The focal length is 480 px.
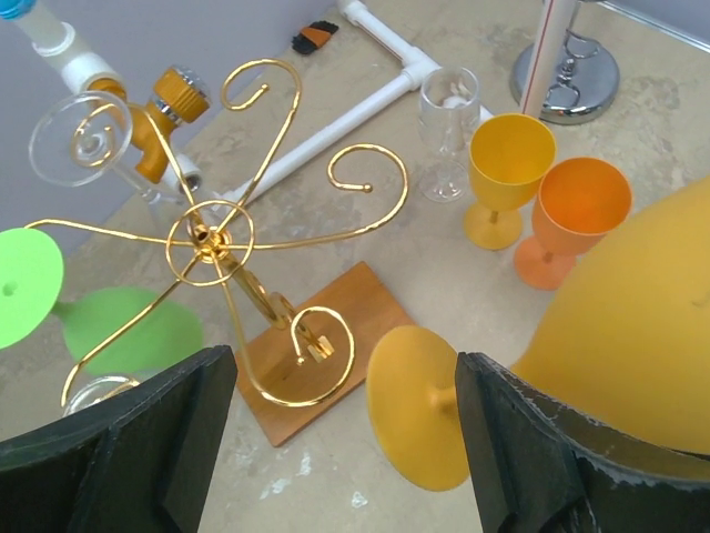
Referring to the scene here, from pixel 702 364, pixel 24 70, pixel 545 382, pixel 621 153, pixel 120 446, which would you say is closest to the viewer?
pixel 120 446

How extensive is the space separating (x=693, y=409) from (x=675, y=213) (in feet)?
0.164

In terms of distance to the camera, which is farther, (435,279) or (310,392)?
(435,279)

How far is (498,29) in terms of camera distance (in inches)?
28.82

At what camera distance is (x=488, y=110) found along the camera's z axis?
680 millimetres

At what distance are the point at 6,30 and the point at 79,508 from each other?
588mm

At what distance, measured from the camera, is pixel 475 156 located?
0.484 m

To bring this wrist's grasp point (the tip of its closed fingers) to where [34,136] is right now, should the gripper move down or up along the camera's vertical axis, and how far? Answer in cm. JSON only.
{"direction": "up", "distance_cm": 10.9}

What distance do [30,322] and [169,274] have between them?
0.393m

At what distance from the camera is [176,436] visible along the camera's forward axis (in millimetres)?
103

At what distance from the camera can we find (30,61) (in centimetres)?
51.9

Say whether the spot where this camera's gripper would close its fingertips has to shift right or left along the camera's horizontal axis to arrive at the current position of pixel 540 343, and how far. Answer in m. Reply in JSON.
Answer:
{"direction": "right", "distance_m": 0.067}

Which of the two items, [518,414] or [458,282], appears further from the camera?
[458,282]

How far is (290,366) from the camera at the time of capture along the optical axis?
0.565 meters

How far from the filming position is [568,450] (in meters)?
0.068

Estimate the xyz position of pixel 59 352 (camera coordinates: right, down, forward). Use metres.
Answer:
(-0.390, 0.113, 0.634)

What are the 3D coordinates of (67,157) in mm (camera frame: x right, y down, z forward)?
(-185, -70, 309)

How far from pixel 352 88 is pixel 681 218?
66.5 centimetres

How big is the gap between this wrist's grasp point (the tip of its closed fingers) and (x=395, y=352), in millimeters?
59

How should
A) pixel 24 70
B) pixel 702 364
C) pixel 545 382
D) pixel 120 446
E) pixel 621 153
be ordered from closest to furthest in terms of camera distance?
pixel 120 446 < pixel 702 364 < pixel 545 382 < pixel 24 70 < pixel 621 153

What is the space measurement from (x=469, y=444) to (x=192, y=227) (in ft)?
0.711

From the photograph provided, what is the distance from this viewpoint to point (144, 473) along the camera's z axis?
0.089m

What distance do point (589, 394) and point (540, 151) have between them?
1.300 ft

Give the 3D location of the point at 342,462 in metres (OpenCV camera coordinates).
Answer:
(-0.014, 0.220, 0.536)

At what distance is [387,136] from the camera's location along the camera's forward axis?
0.687m

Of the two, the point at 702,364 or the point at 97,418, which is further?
the point at 702,364

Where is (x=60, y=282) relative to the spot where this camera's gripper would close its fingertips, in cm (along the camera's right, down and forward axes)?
(-16.4, -1.6, 12.7)
